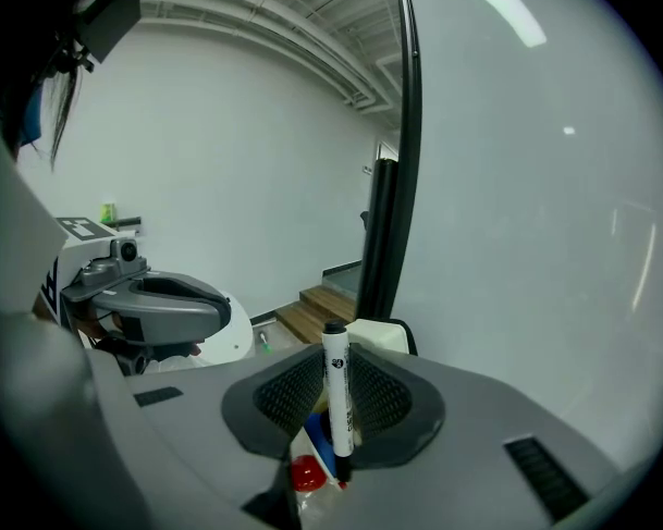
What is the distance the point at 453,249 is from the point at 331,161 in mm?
1974

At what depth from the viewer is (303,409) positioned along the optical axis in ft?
0.261

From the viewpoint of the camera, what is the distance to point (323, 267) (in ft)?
6.810

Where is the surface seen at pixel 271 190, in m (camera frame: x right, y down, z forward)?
(-0.531, -0.652, 1.337)

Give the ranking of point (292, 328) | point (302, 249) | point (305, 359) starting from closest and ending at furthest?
point (305, 359)
point (292, 328)
point (302, 249)

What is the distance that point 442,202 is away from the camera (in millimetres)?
100

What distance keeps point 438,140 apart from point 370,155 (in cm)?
260.2

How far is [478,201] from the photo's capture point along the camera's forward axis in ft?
0.259

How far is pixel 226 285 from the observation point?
1.279 meters

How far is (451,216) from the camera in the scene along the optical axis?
0.096 m

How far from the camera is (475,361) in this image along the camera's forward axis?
0.084 meters

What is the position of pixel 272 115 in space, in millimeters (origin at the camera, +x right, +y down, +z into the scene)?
(-517, -1287, 1086)

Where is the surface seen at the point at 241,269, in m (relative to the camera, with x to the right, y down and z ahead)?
(-0.789, 0.040, 1.340)

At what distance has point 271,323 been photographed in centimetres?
159.0

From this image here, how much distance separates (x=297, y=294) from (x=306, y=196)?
1.094 meters

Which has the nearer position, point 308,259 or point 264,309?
point 264,309

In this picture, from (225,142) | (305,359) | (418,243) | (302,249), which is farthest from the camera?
(302,249)

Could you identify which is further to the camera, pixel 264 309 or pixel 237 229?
pixel 264 309

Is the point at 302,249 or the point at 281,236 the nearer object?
the point at 281,236

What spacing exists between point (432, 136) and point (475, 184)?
0.052 m

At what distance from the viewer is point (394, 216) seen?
0.134 m

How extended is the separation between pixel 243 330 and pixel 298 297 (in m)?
1.071

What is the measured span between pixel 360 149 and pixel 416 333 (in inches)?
97.43
